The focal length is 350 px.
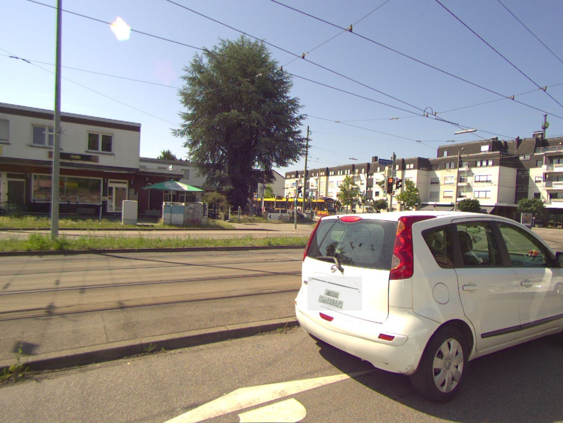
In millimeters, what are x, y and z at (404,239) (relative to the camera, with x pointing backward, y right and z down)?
(-2934, 1025, 223)

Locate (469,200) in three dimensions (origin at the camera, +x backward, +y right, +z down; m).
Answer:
(-61.02, 32.55, -1.90)

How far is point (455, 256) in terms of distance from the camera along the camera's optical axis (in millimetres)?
3678

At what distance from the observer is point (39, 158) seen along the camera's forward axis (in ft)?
74.3

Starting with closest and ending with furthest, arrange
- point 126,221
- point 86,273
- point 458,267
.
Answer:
point 458,267 < point 86,273 < point 126,221

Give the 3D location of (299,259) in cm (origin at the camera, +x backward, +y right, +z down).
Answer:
(-380, 20, 51)

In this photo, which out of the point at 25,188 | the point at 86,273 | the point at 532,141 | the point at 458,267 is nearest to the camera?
the point at 458,267

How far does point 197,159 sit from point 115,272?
3100 cm

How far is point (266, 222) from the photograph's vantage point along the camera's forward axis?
89.7ft

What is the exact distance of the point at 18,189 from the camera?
24492mm

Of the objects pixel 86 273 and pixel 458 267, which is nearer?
pixel 458 267

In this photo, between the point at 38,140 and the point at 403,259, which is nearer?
the point at 403,259

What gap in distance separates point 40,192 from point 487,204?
6527 centimetres

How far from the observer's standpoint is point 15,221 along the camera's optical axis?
17.0 m

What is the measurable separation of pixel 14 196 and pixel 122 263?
22713mm

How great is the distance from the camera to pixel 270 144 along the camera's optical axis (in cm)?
3493

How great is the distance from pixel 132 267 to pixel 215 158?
32233 mm

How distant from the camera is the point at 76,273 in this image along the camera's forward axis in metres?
6.73

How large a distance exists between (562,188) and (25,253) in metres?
73.7

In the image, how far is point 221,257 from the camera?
31.2ft

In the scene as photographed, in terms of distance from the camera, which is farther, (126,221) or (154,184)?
(154,184)

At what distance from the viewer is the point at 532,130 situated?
67.8m

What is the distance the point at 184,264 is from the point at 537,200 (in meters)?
67.5
